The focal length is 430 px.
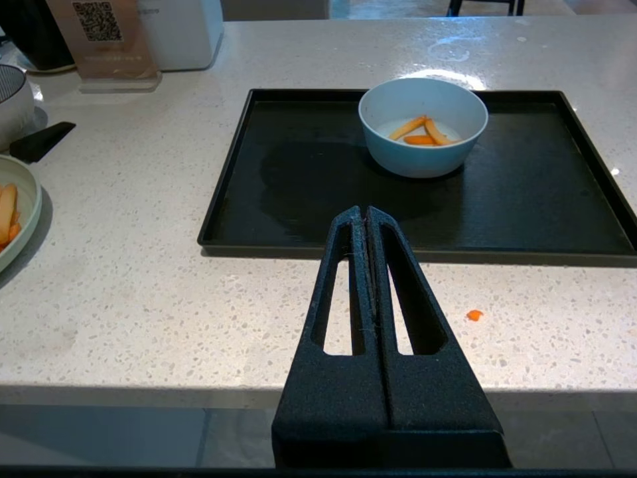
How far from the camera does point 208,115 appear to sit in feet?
1.699

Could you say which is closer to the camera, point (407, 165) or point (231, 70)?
point (407, 165)

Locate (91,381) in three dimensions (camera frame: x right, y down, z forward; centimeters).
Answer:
(-15.7, 9.8, 29.8)

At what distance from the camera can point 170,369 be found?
303 millimetres

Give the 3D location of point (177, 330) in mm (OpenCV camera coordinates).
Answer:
(-105, 68, 323)

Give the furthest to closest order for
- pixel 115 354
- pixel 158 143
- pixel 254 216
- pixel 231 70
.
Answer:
pixel 231 70 > pixel 158 143 > pixel 254 216 > pixel 115 354

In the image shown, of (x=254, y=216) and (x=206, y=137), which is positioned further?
(x=206, y=137)

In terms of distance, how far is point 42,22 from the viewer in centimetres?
54.8

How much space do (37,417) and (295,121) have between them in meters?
0.419

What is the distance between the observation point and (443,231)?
1.221 ft

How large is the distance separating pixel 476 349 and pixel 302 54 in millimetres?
480

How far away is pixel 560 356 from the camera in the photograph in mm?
300

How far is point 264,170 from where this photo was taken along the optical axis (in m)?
0.435

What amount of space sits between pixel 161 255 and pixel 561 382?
322mm

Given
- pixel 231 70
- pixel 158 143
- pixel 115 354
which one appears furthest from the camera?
pixel 231 70

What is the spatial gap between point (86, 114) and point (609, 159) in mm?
591

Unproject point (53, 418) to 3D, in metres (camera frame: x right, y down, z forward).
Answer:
(-0.292, 0.198, 0.476)

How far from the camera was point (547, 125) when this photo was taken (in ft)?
1.546

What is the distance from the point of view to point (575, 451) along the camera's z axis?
1001 millimetres

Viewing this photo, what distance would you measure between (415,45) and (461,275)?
418 millimetres

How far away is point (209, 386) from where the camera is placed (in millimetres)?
295

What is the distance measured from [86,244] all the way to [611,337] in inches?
16.92

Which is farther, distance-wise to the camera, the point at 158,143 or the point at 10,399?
the point at 158,143
